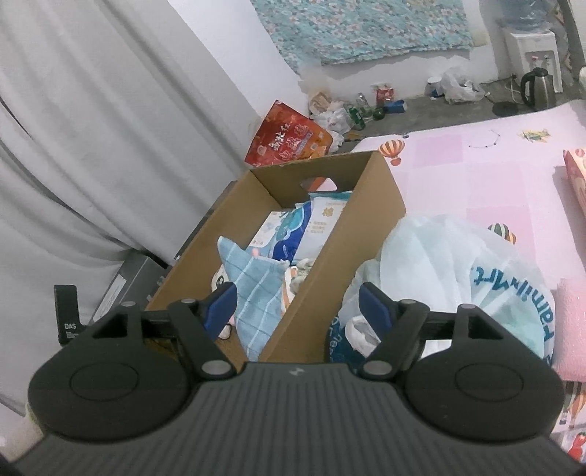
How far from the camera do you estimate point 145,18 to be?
1189mm

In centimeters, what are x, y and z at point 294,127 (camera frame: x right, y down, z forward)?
(-0.7, -63.0, 170.4)

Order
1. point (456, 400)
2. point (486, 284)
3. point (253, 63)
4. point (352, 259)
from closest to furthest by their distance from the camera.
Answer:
point (456, 400) < point (486, 284) < point (352, 259) < point (253, 63)

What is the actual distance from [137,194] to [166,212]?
20.9 cm

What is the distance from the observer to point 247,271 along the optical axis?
14.47 inches

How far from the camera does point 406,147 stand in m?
0.53

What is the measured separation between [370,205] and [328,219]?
0.08 m

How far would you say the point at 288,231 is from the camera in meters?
0.44

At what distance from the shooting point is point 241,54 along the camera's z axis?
1586mm

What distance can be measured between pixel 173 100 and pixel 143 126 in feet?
0.89

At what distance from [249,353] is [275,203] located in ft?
1.10

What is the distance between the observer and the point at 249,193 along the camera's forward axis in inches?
21.59

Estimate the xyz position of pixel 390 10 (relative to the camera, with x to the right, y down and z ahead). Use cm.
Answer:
(55.8, -126.4, 118.4)

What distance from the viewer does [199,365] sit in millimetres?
56

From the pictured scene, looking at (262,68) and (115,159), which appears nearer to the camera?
(115,159)

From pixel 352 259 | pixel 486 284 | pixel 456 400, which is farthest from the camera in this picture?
pixel 352 259

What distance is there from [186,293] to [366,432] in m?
0.45

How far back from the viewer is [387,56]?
1.44 metres

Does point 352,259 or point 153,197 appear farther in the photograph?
point 153,197

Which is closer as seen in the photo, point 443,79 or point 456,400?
point 456,400

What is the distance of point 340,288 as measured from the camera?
11.12 inches

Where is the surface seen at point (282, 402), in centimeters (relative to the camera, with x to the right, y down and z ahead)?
(-0.2, 3.5, 4.5)

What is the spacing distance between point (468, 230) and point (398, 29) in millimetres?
1611
